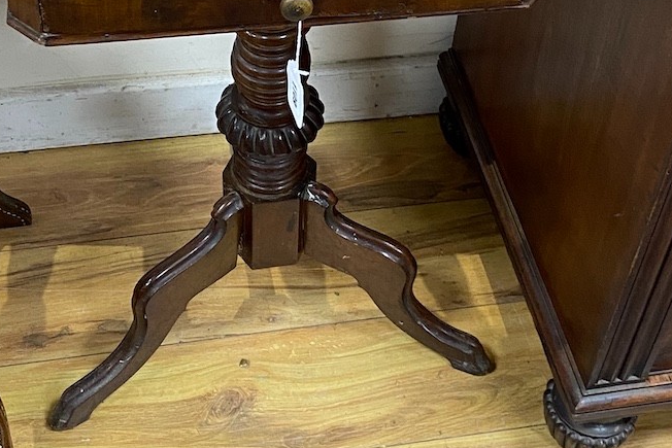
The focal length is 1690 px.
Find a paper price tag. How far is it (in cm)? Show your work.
Position in the image: (296, 81)
Opposite edges: (298, 22), (299, 129)
Size in pixels = √((299 − 298)² + (129 − 22)²) = 107 px
Actual size ≈ 9.4 cm
Depth = focal length × actual size ÷ size in pixels = 1690 × 9.4 ÷ 107 = 148.5 cm
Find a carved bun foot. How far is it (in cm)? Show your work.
Position in the image: (582, 431)
Opposite edges: (543, 411), (618, 445)
Size in pixels = √((618 − 543)² + (445 − 411)²) = 82 px
Actual size ≈ 8.5 cm
Depth = focal length × actual size ÷ size in pixels = 1690 × 8.5 ÷ 82 = 175.2 cm
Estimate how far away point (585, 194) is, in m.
1.628
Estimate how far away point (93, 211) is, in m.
2.013
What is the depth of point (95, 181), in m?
2.048
